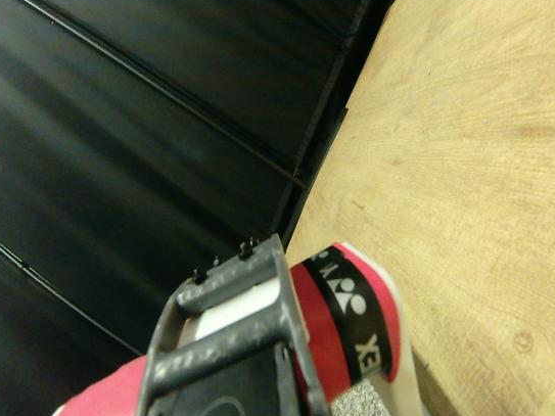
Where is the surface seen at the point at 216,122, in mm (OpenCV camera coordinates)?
(-119, -169, 580)

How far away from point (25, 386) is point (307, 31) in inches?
34.44

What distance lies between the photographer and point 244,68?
56.2cm

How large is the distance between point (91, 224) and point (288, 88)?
49.3 cm

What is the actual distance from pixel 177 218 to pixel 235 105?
0.845 ft

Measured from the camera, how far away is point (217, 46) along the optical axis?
55.1cm

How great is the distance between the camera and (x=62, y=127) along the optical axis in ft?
1.892

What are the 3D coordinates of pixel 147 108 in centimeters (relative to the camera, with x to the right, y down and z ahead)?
(-25.6, -19.6, 57.2)

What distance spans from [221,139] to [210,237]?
20.2cm

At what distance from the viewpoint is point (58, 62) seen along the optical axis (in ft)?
1.821

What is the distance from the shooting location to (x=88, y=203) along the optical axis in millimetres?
608

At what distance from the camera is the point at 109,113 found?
57.6 centimetres

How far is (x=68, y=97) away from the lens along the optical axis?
1.857 feet

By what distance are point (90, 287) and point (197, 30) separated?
56.9cm

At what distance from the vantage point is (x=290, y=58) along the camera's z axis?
56.2cm

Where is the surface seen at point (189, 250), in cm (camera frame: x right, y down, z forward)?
(-18.2, 9.0, 62.1)

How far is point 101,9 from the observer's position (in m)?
0.537

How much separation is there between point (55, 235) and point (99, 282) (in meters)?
0.142
